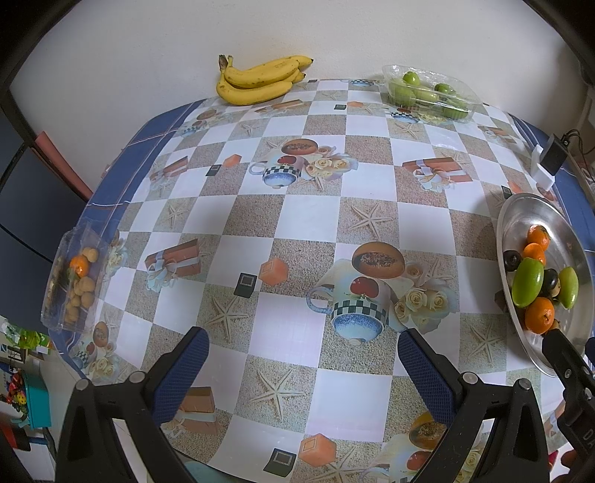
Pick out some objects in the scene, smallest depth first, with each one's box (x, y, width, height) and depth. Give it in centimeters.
green mango: [442, 98, 27, 22]; 26.7 cm
clear plastic fruit container: [382, 65, 99, 57]; 27.0 cm
green fruit: [414, 89, 25, 14]; 27.0 cm
green fruit: [442, 107, 27, 13]; 28.0 cm
green fruit: [388, 80, 28, 27]; 29.7 cm
yellow banana bunch: [216, 55, 77, 51]; 37.8 cm

